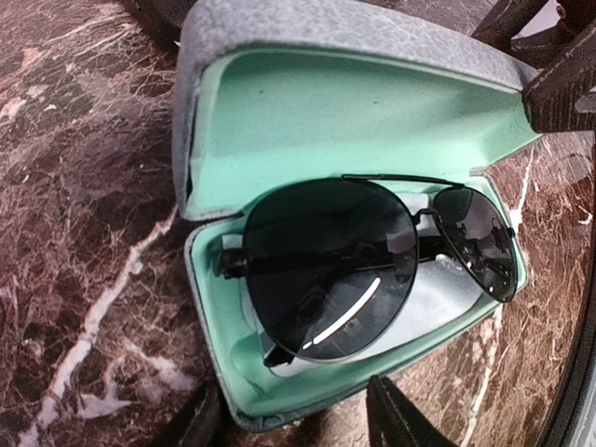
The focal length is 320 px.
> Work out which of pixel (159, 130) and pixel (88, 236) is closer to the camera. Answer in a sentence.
Between pixel (159, 130) and pixel (88, 236), the one closer to the camera is pixel (88, 236).
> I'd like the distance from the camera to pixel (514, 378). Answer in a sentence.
The distance from the camera to pixel (514, 378) is 13.7 centimetres.
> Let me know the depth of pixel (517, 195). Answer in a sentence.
The camera sees pixel (517, 195) at a depth of 18.6 centimetres.
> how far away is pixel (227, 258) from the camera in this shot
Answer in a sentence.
In this image, the depth of pixel (227, 258) is roughly 8.7 centimetres.
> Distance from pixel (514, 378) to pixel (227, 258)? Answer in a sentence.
From pixel (227, 258) to pixel (514, 378) it is 17.3 centimetres.
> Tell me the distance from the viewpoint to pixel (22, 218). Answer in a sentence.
In camera coordinates, pixel (22, 218) has a depth of 9.2 centimetres.
